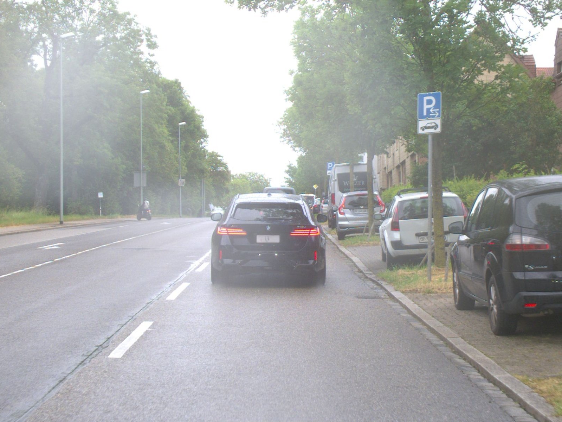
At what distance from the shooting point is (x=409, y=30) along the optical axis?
64.3 feet

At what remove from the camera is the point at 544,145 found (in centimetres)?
4493

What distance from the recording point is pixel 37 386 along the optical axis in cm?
938

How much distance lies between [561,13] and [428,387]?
13023 millimetres

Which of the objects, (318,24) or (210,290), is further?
(318,24)

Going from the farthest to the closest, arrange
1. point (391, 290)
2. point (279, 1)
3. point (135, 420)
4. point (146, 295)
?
point (279, 1)
point (391, 290)
point (146, 295)
point (135, 420)

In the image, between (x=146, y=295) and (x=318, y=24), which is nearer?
(x=146, y=295)

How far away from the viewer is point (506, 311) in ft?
41.1

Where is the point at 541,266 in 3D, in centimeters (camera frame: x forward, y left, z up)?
(1188, -256, -54)

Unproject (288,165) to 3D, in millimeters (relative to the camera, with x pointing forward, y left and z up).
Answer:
(18769, -114, 705)

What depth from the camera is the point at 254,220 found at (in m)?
18.7

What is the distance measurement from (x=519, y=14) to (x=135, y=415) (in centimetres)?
1550

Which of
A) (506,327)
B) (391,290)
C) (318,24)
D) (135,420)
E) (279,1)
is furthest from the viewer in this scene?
(318,24)

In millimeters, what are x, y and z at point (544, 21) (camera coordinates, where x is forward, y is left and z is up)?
(21183, -4628, 3299)

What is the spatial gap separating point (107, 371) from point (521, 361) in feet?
12.2

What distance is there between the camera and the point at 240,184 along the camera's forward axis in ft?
61.6

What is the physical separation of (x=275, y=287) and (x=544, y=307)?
754 cm

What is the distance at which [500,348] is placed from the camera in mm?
11885

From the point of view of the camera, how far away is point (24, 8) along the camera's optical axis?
220 ft

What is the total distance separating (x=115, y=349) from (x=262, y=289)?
7.07 metres

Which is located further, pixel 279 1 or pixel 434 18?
pixel 279 1

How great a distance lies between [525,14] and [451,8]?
125 inches

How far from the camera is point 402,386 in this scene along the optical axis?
967 centimetres
